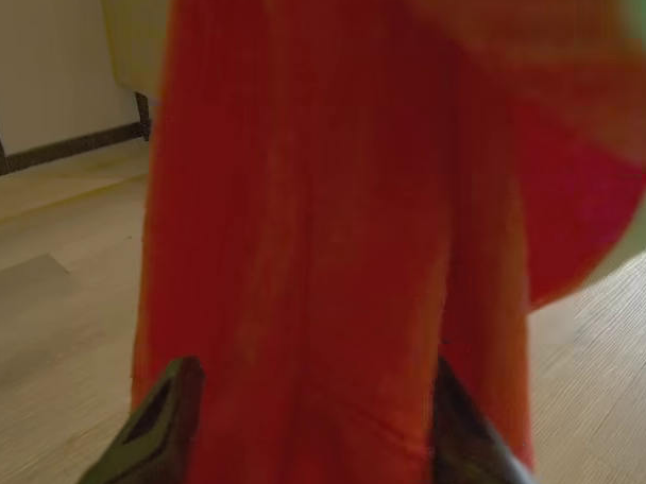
### Which of these is closer to the viewer: the spot at (595, 400) or the spot at (16, 476)? Use a full sentence.
Between the spot at (595, 400) and the spot at (16, 476), the one closer to the camera is the spot at (16, 476).

### Which is at less depth: the spot at (119, 391) or the spot at (109, 126)? Use a full sentence.
In the depth comparison of the spot at (119, 391) and the spot at (109, 126), the closer one is the spot at (119, 391).

### Is the spot at (23, 367) less than 50 cm away from where the picture was taken? Reply YES or NO.
NO

### How far are the spot at (109, 126) and the spot at (595, 400) from each other? Roughly is fine. Use a full sentence.
The distance separating the spot at (109, 126) and the spot at (595, 400) is roughly 132 cm.

### What distance separates the spot at (593, 460) from the camera? Roughly is fine. Use a full sentence.
The z-distance from the camera to the spot at (593, 460) is 68 cm.

### Tell me the distance between the camera and the spot at (60, 205). Roughly is fine. Use a full sentence.
Looking through the camera, the spot at (60, 205) is about 118 cm away.

### How far is the spot at (119, 391) away from the spot at (60, 205)? Roughly is fine. Use a full sentence.
The Euclidean distance from the spot at (119, 391) to the spot at (60, 205) measures 62 cm.

